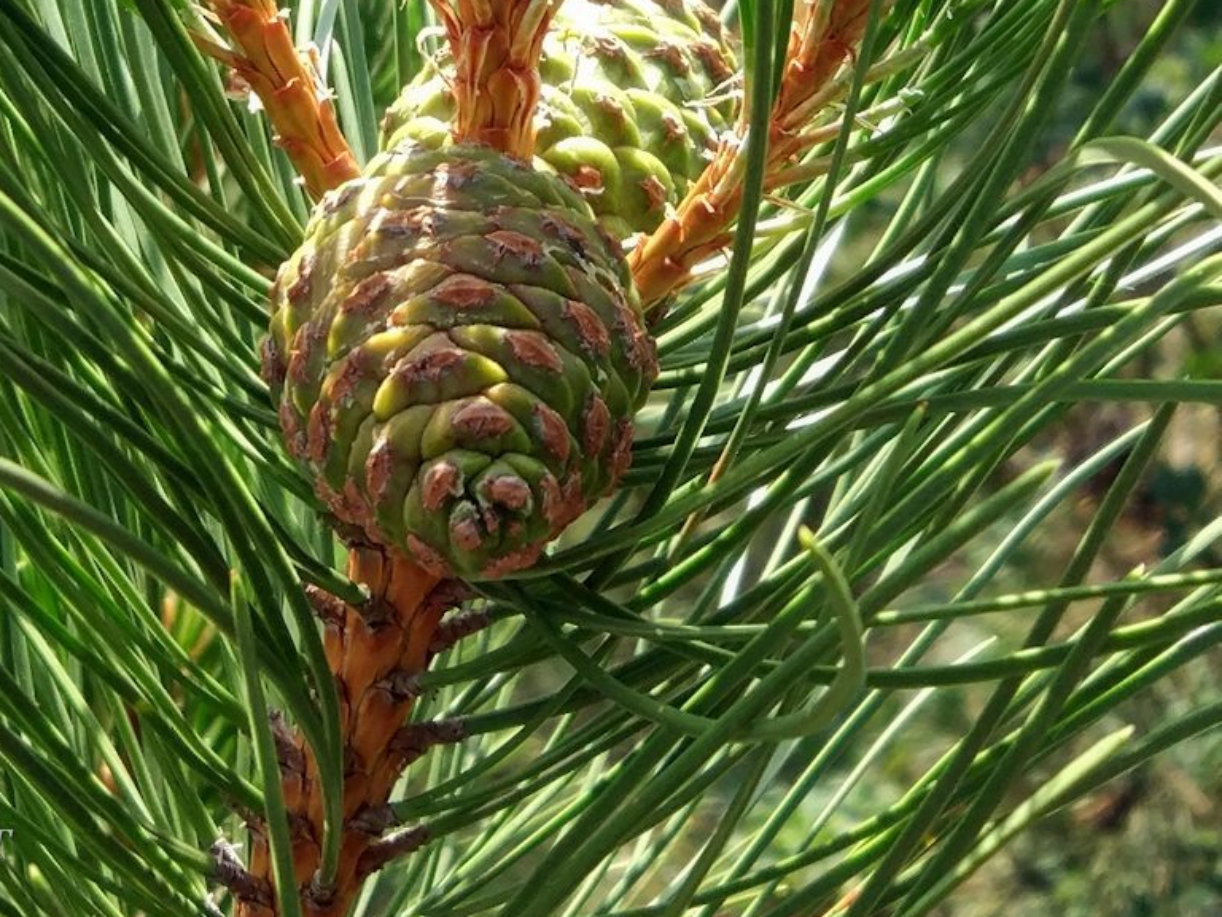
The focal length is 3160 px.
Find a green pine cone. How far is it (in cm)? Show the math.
Location: (457, 355)
Opposite edges: (422, 148), (495, 575)
Size in pixels = sqrt((495 - 422)^2 + (575 - 148)^2) = 433 px
Real size: about 7.1 cm
Depth = focal length * real size / size in pixels = 3160 * 7.1 / 433 = 51.8 cm
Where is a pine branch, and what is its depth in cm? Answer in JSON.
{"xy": [812, 26], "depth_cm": 57.3}
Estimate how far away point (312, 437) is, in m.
0.523
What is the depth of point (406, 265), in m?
0.523
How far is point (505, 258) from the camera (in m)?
0.520
